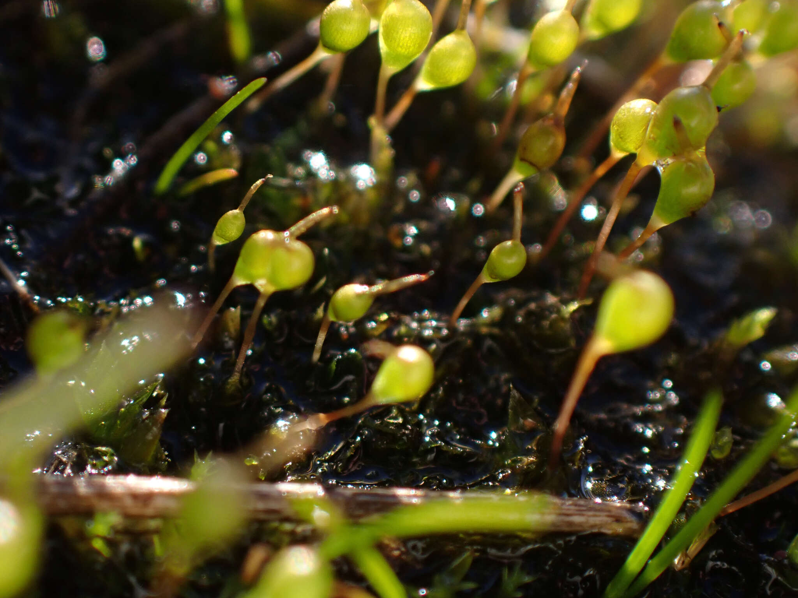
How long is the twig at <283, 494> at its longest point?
1.2cm
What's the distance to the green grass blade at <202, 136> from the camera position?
2.1cm
